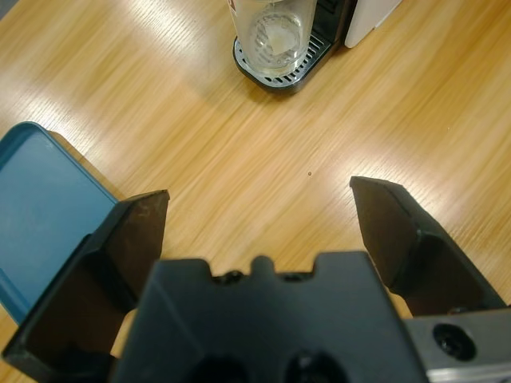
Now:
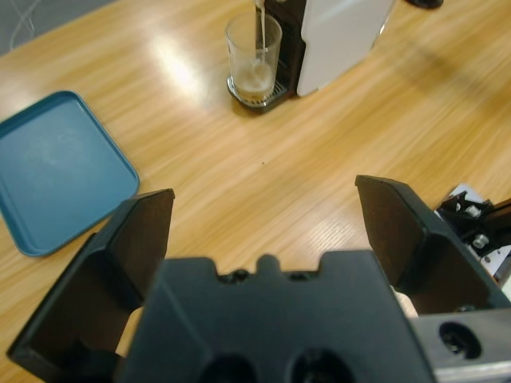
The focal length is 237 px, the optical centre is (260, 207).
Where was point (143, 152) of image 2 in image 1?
[142, 189]
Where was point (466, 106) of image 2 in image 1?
out of view
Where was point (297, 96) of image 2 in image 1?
[345, 49]
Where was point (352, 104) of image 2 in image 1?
[434, 41]
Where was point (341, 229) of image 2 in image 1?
hidden
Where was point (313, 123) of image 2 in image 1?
[376, 89]
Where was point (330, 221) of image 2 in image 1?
hidden
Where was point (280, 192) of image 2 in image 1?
[342, 215]
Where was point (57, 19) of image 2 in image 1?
out of view
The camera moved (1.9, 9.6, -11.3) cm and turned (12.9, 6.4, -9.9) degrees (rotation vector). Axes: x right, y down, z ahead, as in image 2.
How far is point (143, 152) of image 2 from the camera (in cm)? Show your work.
Match in image 1: (142, 189)
Lens distortion: small
Without the rotation = (142, 189) rotated by (-12.9, -6.4, 9.9) degrees = (108, 219)
Shift in y = 219 - 152 = 67 px
Pixels from centre = 219 - 207 = 12 px
Depth = (focal length × move down - pixels from centre × move ahead) / shift = (237 × 9.6 - 12 × (-11.3)) / 67 = (2275.2 - (-135.6)) / 67 = 2410.8 / 67 = 36.0 cm
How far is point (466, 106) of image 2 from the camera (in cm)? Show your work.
Match in image 1: out of view, so can't triangulate
Depth by eye ≈ 42.7 cm
